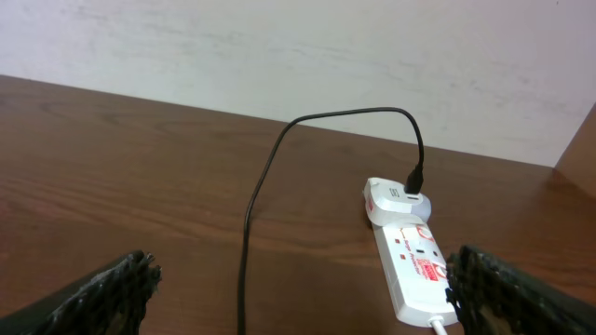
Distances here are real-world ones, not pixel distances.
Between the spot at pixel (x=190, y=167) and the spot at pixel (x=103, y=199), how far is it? 11.6 centimeters
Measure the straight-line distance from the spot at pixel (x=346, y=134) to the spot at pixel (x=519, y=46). 34.3 centimeters
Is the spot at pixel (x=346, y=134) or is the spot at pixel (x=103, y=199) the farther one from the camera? The spot at pixel (x=346, y=134)
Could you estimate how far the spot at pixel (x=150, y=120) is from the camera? 54.1 centimeters
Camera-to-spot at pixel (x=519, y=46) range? 54.0 centimeters
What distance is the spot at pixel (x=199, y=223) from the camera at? 33.7 centimeters
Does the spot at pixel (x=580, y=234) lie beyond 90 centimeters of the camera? No
